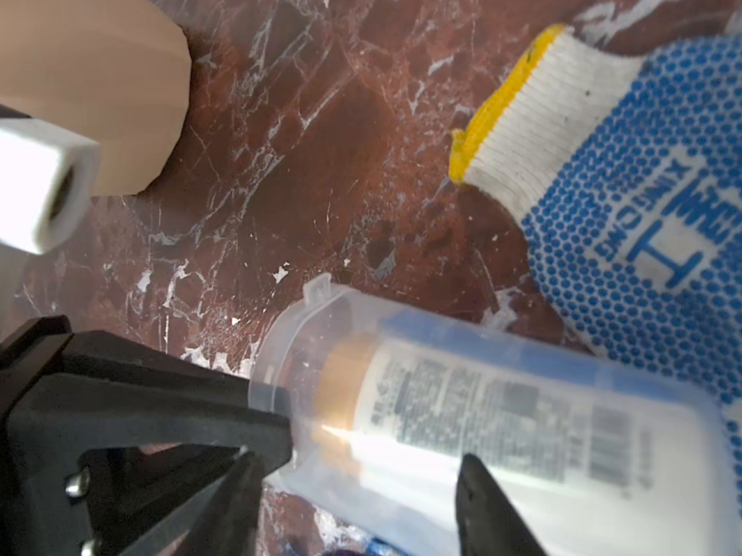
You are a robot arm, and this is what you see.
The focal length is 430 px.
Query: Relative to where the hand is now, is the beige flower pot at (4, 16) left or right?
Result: left
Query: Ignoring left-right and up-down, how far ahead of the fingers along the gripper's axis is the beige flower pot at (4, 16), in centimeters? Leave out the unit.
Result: 19.5
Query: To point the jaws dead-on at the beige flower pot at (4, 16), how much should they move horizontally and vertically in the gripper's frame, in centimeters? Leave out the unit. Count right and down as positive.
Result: -19.4, -7.8
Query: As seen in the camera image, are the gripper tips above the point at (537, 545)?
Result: yes
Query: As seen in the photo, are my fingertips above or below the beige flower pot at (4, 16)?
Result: below
